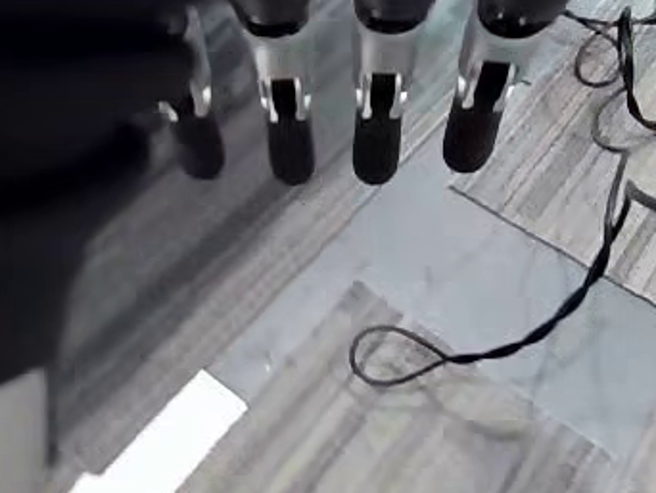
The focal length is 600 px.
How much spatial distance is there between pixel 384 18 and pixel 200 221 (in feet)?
1.980

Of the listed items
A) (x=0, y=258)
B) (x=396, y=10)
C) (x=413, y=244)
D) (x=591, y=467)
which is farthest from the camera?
(x=413, y=244)

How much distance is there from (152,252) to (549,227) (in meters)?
0.466

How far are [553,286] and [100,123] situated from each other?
65.9cm

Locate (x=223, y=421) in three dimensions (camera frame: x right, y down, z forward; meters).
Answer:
(-0.106, 0.178, 0.603)

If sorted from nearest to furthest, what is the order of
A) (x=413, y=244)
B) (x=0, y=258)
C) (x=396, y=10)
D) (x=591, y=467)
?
(x=0, y=258), (x=396, y=10), (x=591, y=467), (x=413, y=244)

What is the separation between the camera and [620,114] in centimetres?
78.3

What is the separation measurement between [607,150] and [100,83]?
0.791 m

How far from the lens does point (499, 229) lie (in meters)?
0.708

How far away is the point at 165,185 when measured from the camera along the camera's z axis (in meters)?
0.759

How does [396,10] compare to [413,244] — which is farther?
[413,244]

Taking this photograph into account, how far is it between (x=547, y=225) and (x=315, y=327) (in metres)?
0.303

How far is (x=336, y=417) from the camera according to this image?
1.969ft

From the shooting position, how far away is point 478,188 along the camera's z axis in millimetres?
737

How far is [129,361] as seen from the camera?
642mm

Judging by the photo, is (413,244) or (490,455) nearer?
(490,455)

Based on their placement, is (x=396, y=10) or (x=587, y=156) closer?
(x=396, y=10)

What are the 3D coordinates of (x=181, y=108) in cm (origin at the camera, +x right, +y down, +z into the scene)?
(-3.3, -3.1, 14.4)

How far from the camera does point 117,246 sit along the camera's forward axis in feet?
2.348

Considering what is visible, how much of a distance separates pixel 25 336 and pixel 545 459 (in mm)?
586

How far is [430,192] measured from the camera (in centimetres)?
73.9

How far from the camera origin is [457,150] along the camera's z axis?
0.555 ft

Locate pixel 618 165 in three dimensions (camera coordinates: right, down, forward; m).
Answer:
(0.364, -0.100, 0.742)
